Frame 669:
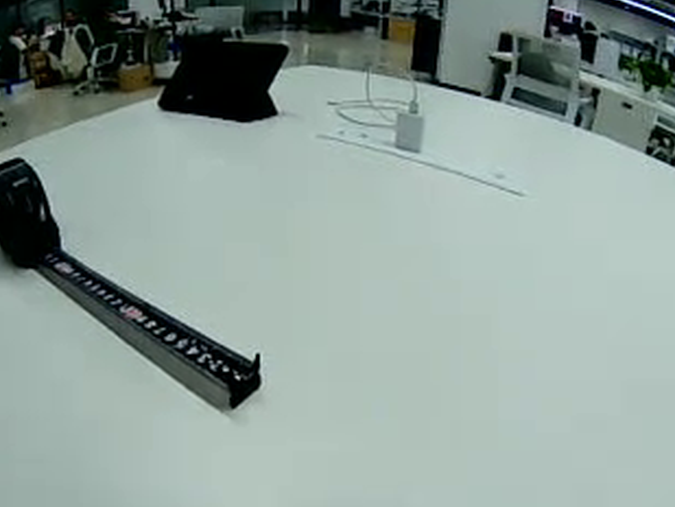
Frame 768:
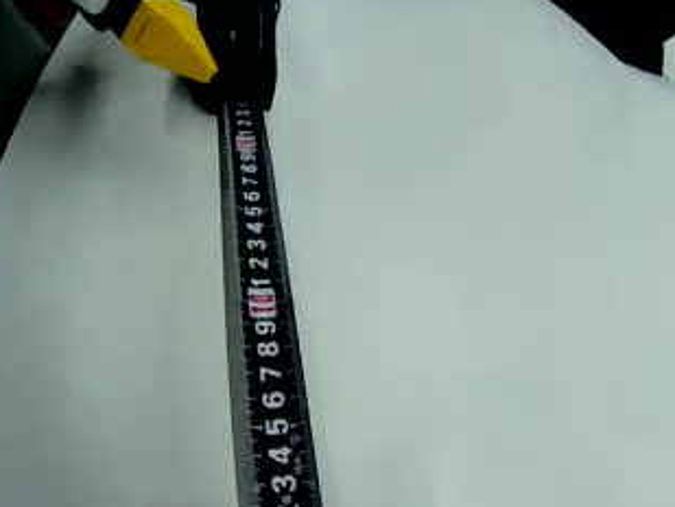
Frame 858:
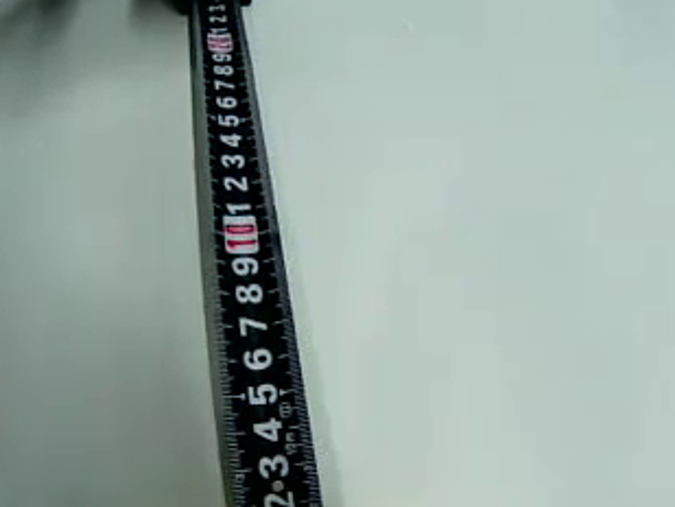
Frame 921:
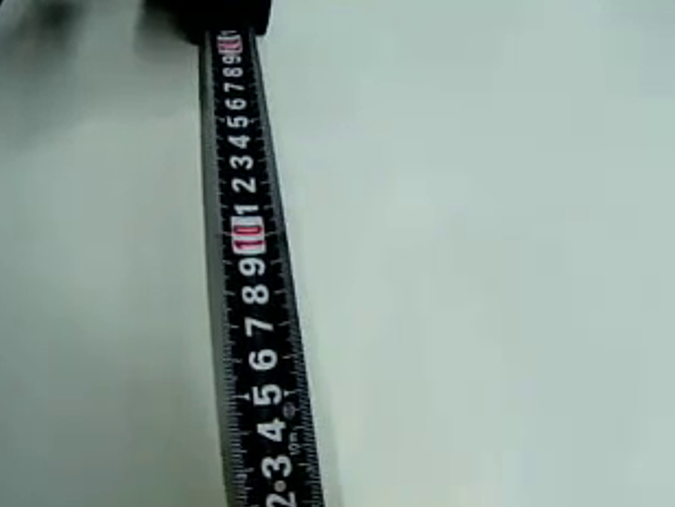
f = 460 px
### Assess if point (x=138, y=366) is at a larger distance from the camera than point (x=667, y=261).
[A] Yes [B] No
[B] No

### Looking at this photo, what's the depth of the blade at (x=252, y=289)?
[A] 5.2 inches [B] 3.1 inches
[A] 5.2 inches

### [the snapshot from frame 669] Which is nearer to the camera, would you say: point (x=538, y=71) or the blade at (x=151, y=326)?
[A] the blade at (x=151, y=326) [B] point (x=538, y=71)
[A] the blade at (x=151, y=326)

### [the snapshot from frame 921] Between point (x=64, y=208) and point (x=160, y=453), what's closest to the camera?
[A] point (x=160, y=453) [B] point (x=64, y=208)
[A] point (x=160, y=453)

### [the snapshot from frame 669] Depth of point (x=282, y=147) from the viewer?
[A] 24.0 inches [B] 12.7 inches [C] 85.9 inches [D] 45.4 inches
[A] 24.0 inches

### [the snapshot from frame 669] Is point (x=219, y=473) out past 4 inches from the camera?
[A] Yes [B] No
[A] Yes

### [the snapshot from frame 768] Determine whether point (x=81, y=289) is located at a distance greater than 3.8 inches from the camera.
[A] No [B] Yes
[B] Yes

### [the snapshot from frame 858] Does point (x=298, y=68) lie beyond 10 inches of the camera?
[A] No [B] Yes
[A] No

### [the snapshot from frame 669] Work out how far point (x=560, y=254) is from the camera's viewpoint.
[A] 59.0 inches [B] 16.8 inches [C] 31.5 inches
[B] 16.8 inches

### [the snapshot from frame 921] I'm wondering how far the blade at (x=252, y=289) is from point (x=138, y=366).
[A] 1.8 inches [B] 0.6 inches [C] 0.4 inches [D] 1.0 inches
[A] 1.8 inches

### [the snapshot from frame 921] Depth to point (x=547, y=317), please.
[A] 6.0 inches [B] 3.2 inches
[A] 6.0 inches

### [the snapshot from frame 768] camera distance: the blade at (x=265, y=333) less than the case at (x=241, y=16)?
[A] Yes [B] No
[A] Yes

